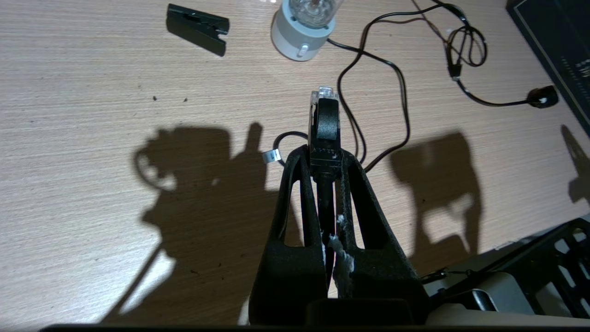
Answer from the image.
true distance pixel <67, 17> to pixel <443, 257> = 18 in
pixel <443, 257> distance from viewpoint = 13 in
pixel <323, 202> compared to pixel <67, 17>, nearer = Pixel <323, 202>
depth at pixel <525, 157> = 17 in
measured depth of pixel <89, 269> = 9 in
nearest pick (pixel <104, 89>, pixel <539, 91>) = Pixel <104, 89>
